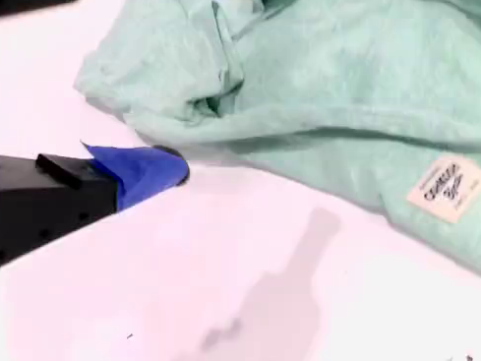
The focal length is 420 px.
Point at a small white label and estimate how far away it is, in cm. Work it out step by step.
Pixel: (453, 181)
Edge pixels: (430, 211), (470, 162)
Span in pixels = sqrt((470 - 430)^2 + (211 - 162)^2) = 63 px
Actual span: about 2.5 cm
Depth = focal length * actual span / span in pixels = 420 * 2.5 / 63 = 16.7 cm
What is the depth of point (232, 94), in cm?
22.8
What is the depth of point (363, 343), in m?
0.185
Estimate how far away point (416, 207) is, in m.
0.172
